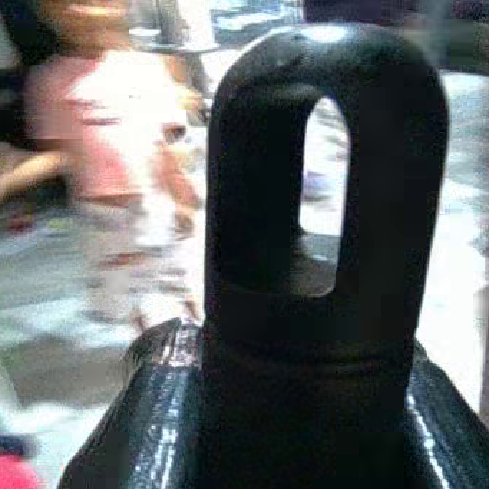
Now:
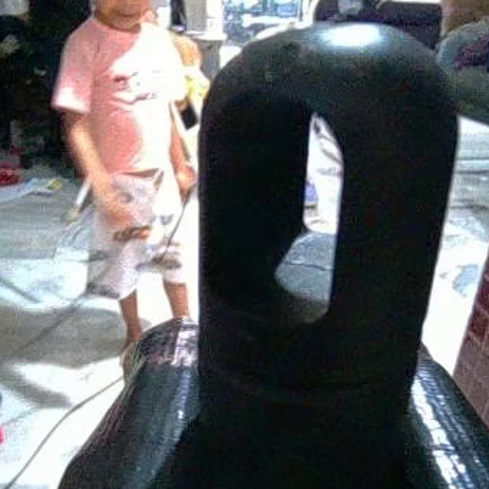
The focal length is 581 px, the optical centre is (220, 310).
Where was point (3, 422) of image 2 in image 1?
[36, 470]
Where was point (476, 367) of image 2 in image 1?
out of view
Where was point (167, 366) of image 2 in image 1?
on the gripper
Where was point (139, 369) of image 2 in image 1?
on the gripper
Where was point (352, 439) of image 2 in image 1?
on the gripper
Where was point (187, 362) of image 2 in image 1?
on the gripper
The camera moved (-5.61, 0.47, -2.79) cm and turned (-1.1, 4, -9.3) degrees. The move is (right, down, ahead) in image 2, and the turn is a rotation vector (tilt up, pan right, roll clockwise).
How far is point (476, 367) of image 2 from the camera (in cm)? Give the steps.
In image 1: out of view, so can't triangulate
Depth ≈ 89.3 cm
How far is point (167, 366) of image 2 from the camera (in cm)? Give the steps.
In image 1: it moves with the camera, so can't triangulate
Depth ≈ 7.0 cm
